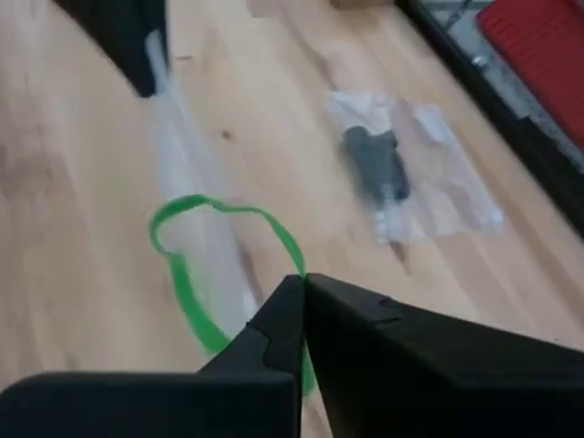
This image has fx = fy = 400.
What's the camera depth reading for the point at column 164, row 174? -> Approx. 29.8 cm.
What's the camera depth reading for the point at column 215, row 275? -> Approx. 27.4 cm.
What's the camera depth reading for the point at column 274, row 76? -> Approx. 39.2 cm.
